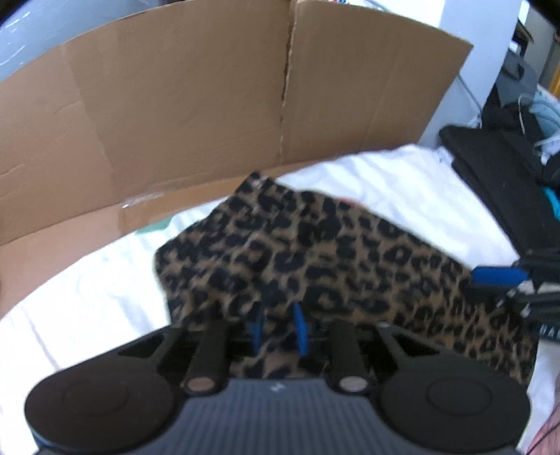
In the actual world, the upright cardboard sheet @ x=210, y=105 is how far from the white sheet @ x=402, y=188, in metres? I get 0.249 m.
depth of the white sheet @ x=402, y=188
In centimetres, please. Looks like 30.2 cm.
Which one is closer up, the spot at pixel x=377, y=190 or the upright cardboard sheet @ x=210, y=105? The closer one is the upright cardboard sheet @ x=210, y=105.
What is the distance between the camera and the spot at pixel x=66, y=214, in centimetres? That's 28.0 cm.
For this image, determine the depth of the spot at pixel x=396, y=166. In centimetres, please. Looks like 31.8 cm.
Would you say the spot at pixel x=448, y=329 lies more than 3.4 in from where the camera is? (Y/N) Y.
